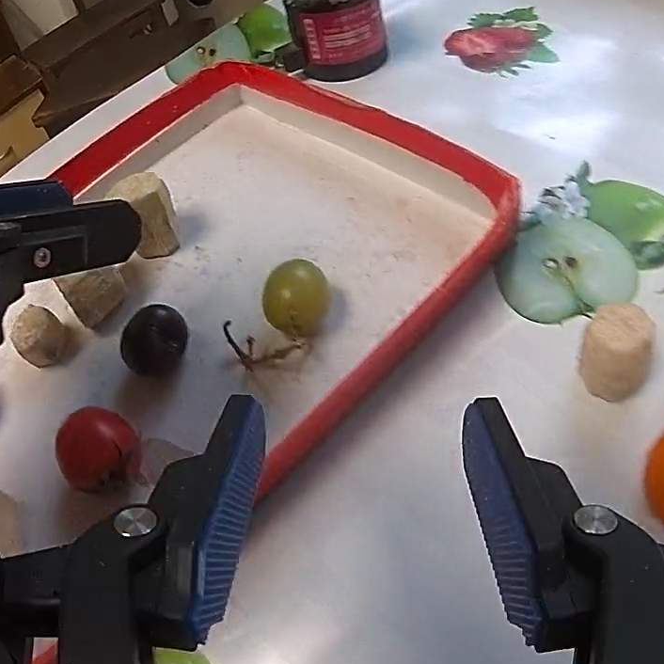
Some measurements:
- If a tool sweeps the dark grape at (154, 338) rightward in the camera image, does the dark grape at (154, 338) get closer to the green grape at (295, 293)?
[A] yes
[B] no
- A
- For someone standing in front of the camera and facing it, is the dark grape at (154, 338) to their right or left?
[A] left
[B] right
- B
